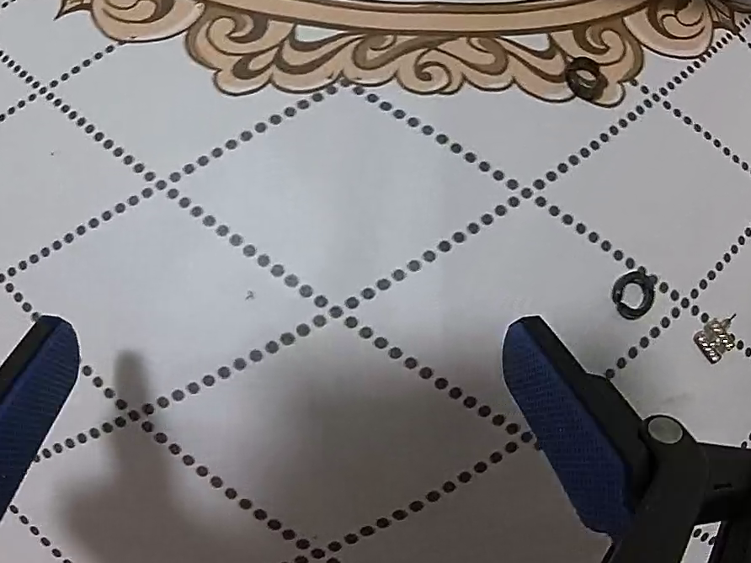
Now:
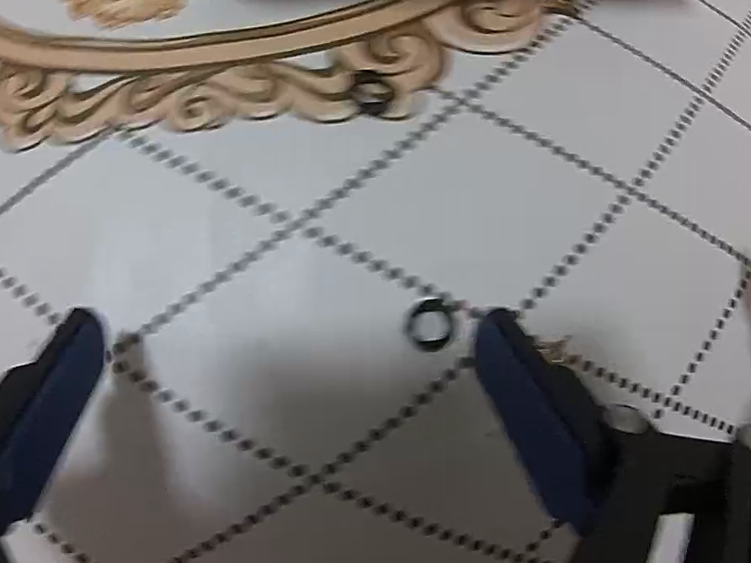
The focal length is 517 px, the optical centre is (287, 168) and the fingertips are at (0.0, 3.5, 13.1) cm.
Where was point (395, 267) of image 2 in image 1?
[604, 240]
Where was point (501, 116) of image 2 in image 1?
[684, 114]
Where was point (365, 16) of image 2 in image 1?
[576, 6]
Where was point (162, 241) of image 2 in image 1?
[399, 198]
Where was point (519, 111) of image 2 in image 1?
[697, 112]
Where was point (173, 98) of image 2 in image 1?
[404, 60]
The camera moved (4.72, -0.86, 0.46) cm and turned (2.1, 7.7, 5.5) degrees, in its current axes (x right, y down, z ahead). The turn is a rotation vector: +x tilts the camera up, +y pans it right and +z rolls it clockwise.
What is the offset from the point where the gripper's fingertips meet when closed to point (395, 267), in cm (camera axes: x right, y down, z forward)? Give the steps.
In image 1: (604, 240)
Lens distortion: too large to triangulate
Depth by eye: about 13.2 cm
Right of the camera = (x - centre x) * depth / focal length = (395 - 287) * 13.2 / 517 = 2.8 cm
Down from the camera = (y - centre y) * depth / focal length = (267 - 168) * 13.2 / 517 = 2.5 cm
From the fingertips = (right, down, depth) - fingertips = (2.8, 2.5, 13.2) - (0.0, 3.5, 13.1) = (2.8, -1.0, 0.1) cm
Between the fingers? maybe
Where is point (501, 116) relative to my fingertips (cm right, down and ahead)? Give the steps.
In image 1: (684, 114)
Lens distortion: too large to triangulate
Depth by eye: about 14.8 cm
Right of the camera: about 6.5 cm
Down from the camera: about -1.6 cm
From the fingertips = (right, down, depth) - fingertips = (6.5, -1.6, 14.8) - (0.0, 3.5, 13.1) = (6.5, -5.1, 1.7) cm
Between the fingers? no
